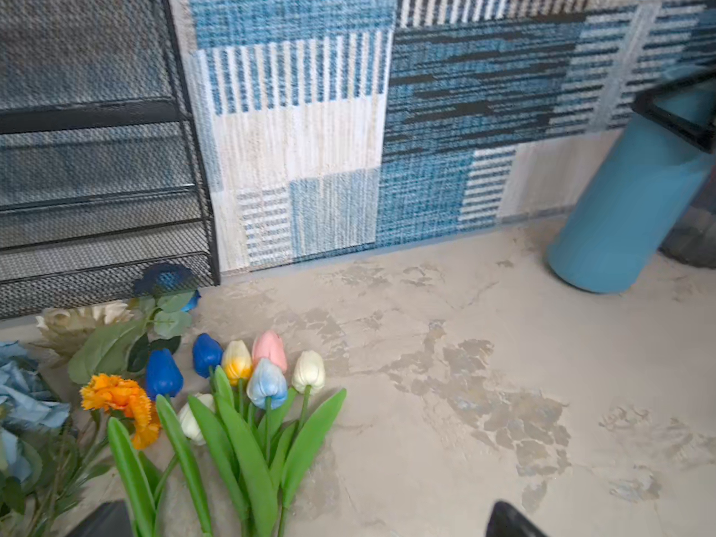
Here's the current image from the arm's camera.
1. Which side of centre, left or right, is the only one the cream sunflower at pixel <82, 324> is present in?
left
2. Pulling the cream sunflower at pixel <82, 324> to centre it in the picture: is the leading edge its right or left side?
right
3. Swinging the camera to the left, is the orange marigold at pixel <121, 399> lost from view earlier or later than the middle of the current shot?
later
